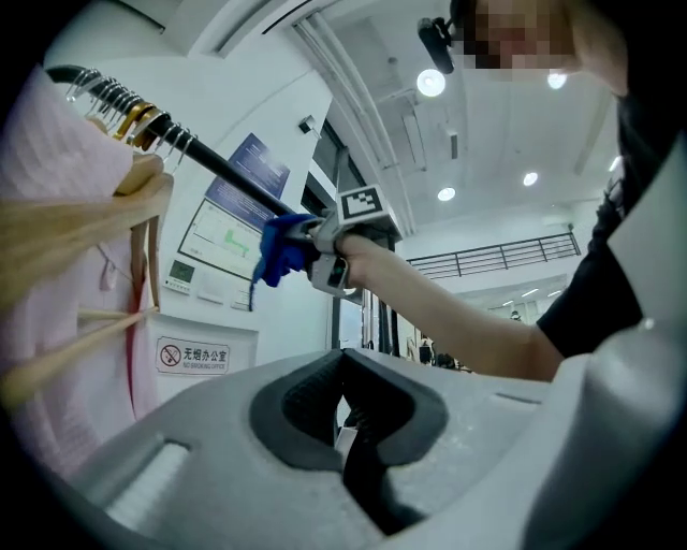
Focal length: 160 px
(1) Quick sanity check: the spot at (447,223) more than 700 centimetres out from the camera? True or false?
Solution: false
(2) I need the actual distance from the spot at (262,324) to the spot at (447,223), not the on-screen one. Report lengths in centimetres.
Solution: 570.0 centimetres
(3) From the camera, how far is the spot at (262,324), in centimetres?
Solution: It's 58.4 centimetres away.
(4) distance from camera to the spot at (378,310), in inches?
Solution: Estimated at 114.4 inches.
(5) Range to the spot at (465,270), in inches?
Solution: Estimated at 156.6 inches.
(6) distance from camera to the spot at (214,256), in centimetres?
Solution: I'd say 44.5 centimetres.
